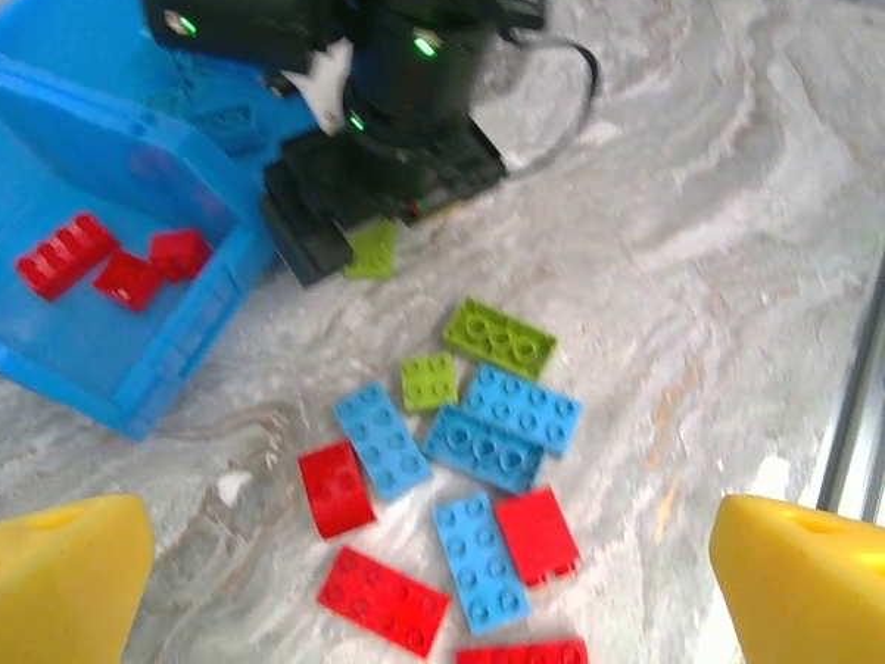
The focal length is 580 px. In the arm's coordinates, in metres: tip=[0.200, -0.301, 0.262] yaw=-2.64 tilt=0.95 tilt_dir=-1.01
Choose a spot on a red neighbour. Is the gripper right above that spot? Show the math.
Red neighbour: at (365, 591)
Where the gripper would land: (471, 597)
Gap right in the image ≈ -0.054 m
Gap up in the image ≈ 0.003 m
Image right, in the arm's axes = (cos(yaw), sin(yaw)) = (cos(-2.64), sin(-2.64)) = (-0.877, -0.481)
Image up, in the arm's axes = (-sin(yaw), cos(yaw)) = (0.481, -0.877)
Move = gap right * image right + gap up * image up = -0.054 * (-0.877, -0.481) + 0.003 * (0.481, -0.877) = (0.049, 0.023) m
Goal = tip + move = (0.200, -0.301) + (0.049, 0.023) = (0.249, -0.278) m
Length of the move = sqrt(0.049^2 + 0.023^2) = 0.054 m
Lined up (within 0.02 m)? 0.054 >= 0.02, so no
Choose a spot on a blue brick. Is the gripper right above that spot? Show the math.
Blue brick: at (494, 598)
Where the gripper would land: (471, 597)
Gap right in the image ≈ 0.011 m
Gap up in the image ≈ 0.000 m
Image right, in the arm's axes = (cos(yaw), sin(yaw)) = (cos(-2.64), sin(-2.64)) = (-0.877, -0.481)
Image up, in the arm's axes = (-sin(yaw), cos(yaw)) = (0.481, -0.877)
Move = gap right * image right + gap up * image up = 0.011 * (-0.877, -0.481) + 0.000 * (0.481, -0.877) = (-0.010, -0.005) m
Goal = tip + move = (0.200, -0.301) + (-0.010, -0.005) = (0.190, -0.306) m
Length of the move = sqrt((-0.010)^2 + (-0.005)^2) = 0.011 m
Lined up (within 0.02 m)? 0.011 < 0.02, so yes
